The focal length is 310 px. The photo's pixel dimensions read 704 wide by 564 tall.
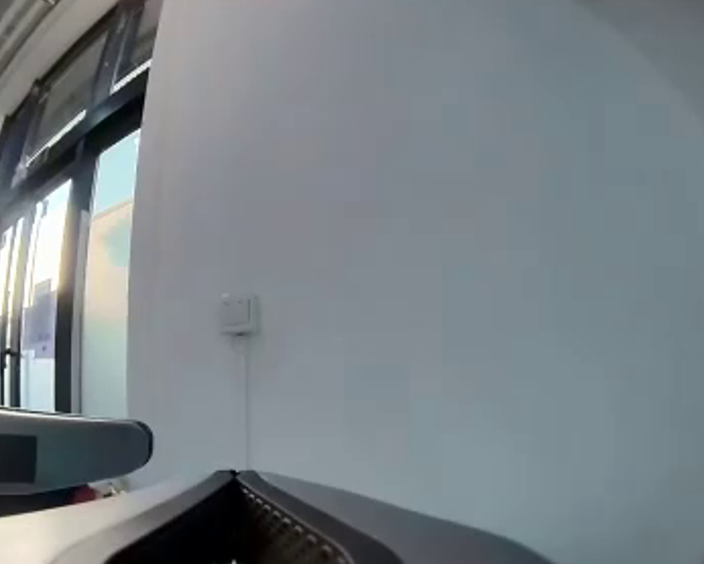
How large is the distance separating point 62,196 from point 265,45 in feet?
5.593

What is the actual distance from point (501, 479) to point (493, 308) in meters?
0.284

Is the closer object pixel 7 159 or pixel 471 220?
pixel 471 220

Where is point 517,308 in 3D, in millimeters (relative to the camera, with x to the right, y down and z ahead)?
(284, 39, 535)

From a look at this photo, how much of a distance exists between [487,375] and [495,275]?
6.57 inches

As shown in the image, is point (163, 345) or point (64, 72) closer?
point (163, 345)

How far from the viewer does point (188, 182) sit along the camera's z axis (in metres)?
0.744

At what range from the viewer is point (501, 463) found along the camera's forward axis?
18.75 inches

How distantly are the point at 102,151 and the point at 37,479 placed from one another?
2148 millimetres

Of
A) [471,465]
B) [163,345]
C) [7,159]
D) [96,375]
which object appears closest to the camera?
[471,465]

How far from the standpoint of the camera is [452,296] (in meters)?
0.560

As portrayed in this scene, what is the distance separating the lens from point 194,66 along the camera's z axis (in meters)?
0.855

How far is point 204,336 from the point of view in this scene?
0.637 meters

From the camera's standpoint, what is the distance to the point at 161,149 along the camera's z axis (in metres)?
0.796

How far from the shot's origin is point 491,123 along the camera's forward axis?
2.010 ft

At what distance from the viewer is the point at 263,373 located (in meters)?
0.593

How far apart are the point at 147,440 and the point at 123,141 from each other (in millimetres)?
1984

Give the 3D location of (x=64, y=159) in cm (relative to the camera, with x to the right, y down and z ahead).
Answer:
(-179.8, -91.5, 140.2)

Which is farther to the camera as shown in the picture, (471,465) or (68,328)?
(68,328)

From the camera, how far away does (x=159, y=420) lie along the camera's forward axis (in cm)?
60.7

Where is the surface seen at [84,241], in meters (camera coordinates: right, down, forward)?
(-1.438, -0.283, 1.277)

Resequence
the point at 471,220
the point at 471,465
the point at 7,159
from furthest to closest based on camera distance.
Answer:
the point at 7,159 > the point at 471,220 > the point at 471,465

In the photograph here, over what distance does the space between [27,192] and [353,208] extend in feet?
8.647
